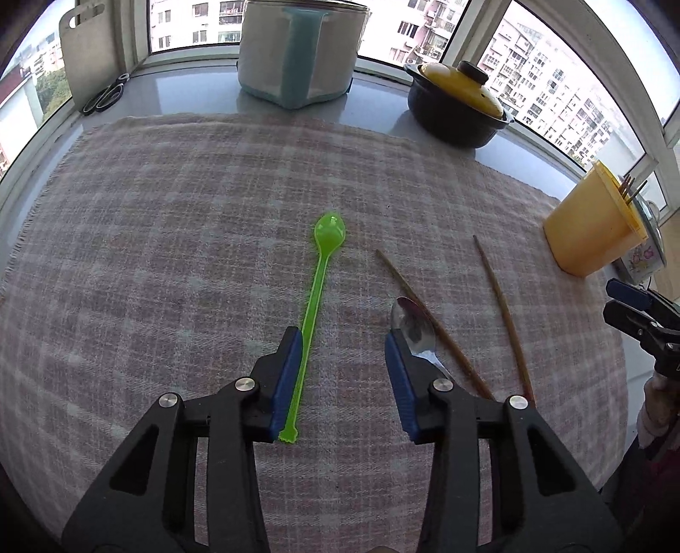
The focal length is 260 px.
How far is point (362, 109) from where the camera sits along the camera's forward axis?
323 mm

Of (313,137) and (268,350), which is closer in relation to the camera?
(268,350)

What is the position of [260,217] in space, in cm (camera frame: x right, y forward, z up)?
(-6.4, 20.1, 4.1)

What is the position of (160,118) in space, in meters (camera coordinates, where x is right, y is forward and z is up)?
(-0.232, 0.237, 0.193)

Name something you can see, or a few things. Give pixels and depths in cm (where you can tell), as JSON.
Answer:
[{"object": "metal spoon", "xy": [410, 325], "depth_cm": 17.3}, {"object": "cutting board", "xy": [92, 55]}, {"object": "green plastic spoon", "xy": [316, 294], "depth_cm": 18.1}, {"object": "checked cloth", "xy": [170, 255], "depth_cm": 16.8}]

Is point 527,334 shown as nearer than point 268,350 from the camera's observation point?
No

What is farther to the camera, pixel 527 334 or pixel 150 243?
pixel 527 334

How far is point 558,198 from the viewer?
38.7 cm

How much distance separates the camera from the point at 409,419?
7.2 cm

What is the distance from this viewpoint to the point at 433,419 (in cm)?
6.7

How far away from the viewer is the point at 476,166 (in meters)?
0.318

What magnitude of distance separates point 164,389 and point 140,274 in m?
0.087

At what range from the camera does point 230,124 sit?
0.248 metres

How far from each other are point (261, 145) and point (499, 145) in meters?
0.437

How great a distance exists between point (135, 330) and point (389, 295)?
18.9 cm

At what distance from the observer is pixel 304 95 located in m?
0.246

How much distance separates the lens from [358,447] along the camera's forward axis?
13.9 cm

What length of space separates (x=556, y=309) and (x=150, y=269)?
1.359ft
